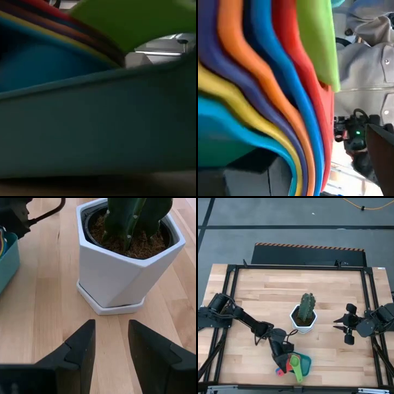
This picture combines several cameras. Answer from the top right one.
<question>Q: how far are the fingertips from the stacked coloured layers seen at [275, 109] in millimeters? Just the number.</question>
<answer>47</answer>
